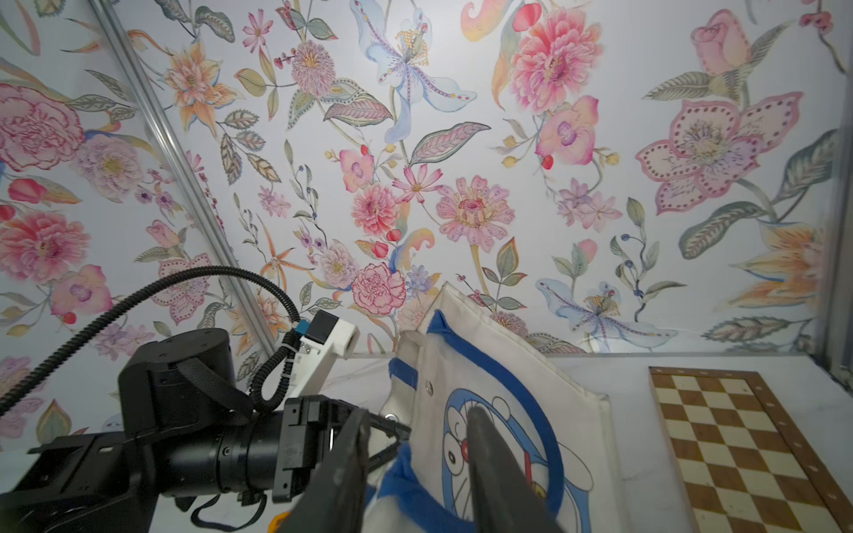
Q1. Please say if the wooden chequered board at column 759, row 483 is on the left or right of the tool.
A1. Right.

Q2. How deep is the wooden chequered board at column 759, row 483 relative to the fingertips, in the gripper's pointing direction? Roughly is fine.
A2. Approximately 5 inches.

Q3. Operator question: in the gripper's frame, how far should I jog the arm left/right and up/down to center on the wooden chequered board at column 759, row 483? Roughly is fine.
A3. 14 inches right, 10 inches down.

